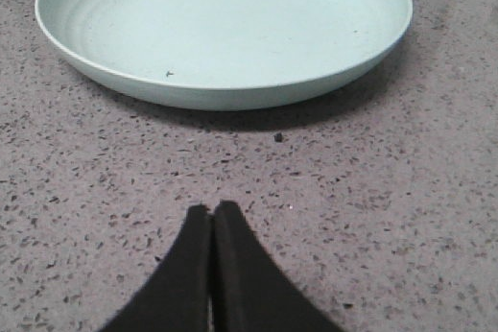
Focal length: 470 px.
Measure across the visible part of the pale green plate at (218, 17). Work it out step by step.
Physical span: about 18.3 cm
Edges: (37, 19), (410, 19)
Span in pixels = 410 - 37 = 373 px
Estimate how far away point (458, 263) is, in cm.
15.5
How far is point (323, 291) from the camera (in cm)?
14.7
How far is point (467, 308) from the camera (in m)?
0.143
